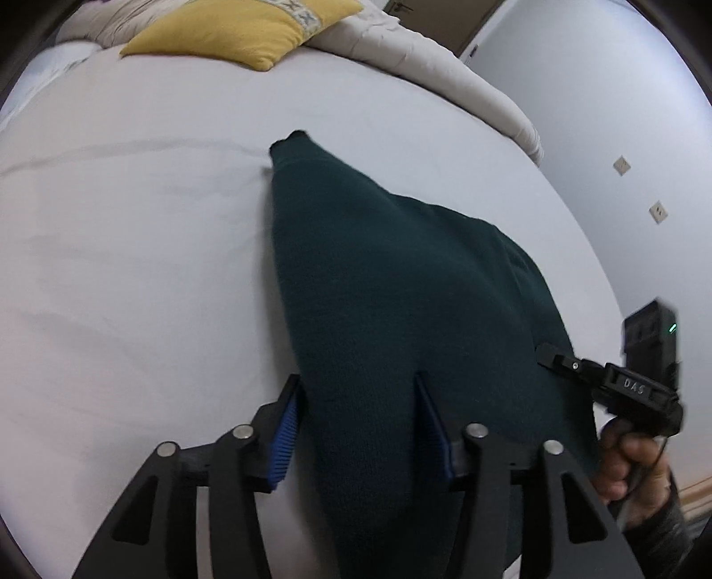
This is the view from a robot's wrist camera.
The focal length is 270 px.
Let me know whether the spot at pixel 532,103 is farther from the camera than 100 inches. Return JSON.
Answer:
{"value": false}
Calculate the distance from the spot at pixel 532,103 to the spot at pixel 164,371. I need it in inches. Return JSON.
Answer:
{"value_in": 87.1}
I want to know how far the spot at pixel 191,165 is from the camera. I need it in inches. Return JSON.
Answer:
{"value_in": 6.2}
